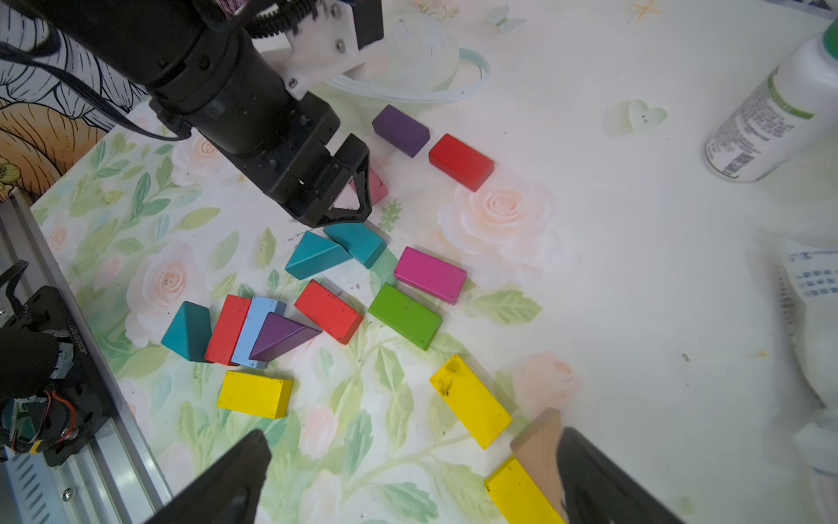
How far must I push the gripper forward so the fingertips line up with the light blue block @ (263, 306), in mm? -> 172 millimetres
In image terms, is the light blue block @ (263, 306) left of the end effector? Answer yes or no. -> yes
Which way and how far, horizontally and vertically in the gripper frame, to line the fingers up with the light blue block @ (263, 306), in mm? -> 142 millimetres left and 63 millimetres down
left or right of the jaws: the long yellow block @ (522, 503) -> right
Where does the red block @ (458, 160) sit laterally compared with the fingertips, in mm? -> 44 millimetres right
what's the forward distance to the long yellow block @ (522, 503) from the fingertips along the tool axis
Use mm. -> 49 millimetres
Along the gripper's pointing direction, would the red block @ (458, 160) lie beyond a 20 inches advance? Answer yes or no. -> no
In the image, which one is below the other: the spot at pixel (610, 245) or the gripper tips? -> the gripper tips
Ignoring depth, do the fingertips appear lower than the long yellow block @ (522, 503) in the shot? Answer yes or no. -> no
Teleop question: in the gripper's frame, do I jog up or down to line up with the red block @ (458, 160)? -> up
